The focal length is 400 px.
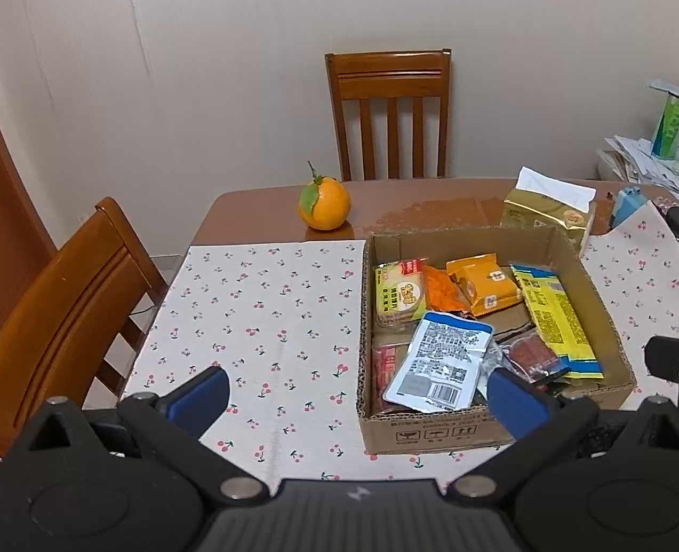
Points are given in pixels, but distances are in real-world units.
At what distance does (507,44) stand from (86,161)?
168.5 cm

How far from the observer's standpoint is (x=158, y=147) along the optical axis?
1.364 meters

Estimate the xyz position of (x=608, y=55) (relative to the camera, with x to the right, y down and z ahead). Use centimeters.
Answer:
(91.1, -76.3, 97.0)

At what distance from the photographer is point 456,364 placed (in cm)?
34.5

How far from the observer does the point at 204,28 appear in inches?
41.54

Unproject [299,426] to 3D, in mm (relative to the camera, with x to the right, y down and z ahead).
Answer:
(-41, 149, 373)

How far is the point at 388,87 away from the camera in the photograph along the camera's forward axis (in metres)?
1.111

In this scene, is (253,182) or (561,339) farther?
(253,182)

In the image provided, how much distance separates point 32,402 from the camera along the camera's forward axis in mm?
351

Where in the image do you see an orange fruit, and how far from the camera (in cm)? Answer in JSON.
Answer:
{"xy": [325, 203], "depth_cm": 57.0}

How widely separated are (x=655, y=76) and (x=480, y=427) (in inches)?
58.96

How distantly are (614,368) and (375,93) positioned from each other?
105.6 cm

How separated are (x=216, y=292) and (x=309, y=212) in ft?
0.578

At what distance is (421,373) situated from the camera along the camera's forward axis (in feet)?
1.132

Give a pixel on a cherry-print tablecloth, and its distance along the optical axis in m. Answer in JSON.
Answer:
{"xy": [267, 313], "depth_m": 0.494}

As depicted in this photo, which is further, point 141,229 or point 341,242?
point 141,229

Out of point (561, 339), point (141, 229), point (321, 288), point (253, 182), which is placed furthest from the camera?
point (141, 229)

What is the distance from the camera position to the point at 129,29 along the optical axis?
103.9cm

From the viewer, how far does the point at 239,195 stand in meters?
0.729
